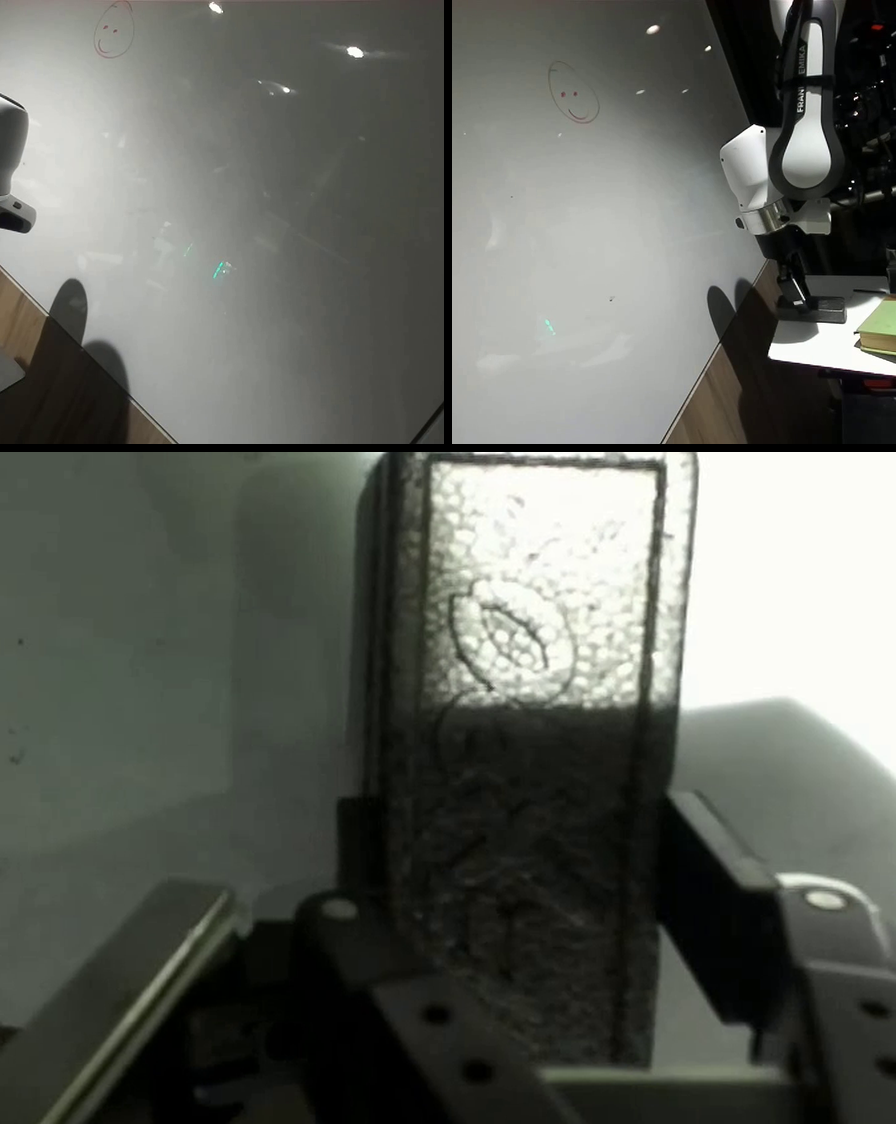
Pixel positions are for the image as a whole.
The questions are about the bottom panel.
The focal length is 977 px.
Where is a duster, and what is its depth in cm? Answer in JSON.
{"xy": [538, 582], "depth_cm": 16.3}
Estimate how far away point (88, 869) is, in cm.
19.8
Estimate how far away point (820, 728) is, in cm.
17.1
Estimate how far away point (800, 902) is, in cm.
12.6
